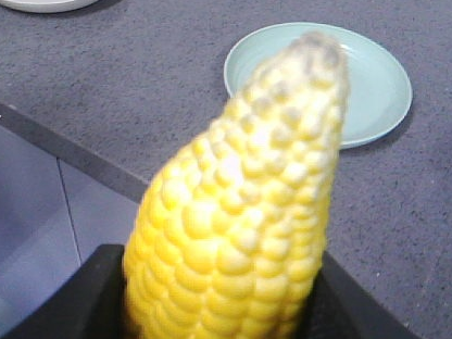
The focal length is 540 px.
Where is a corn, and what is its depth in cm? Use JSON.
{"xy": [226, 246], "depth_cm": 9.3}
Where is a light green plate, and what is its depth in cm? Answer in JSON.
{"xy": [380, 96], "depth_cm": 58.4}
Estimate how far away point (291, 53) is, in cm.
8.9
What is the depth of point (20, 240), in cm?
87.0
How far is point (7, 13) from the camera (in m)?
0.679
